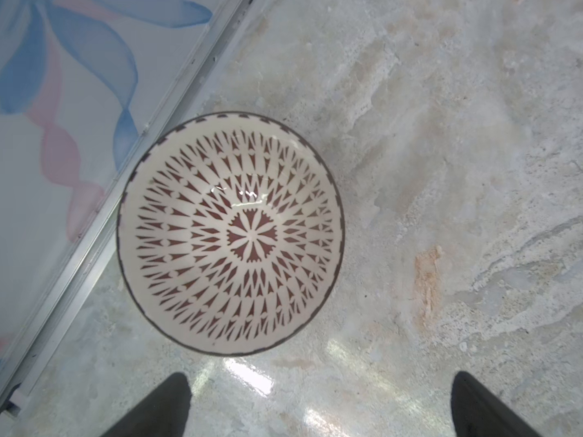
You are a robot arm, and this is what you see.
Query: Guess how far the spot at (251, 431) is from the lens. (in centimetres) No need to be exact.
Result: 19 centimetres
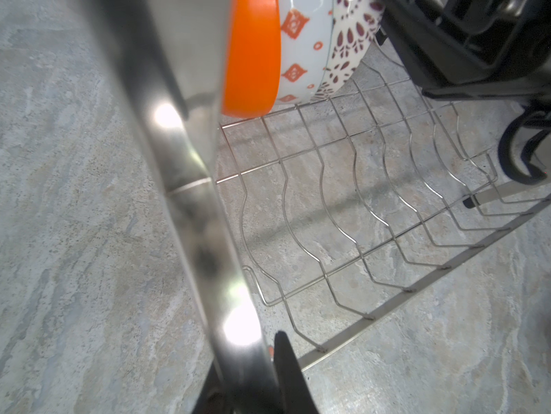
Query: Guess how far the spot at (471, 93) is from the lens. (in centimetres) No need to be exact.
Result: 13 centimetres
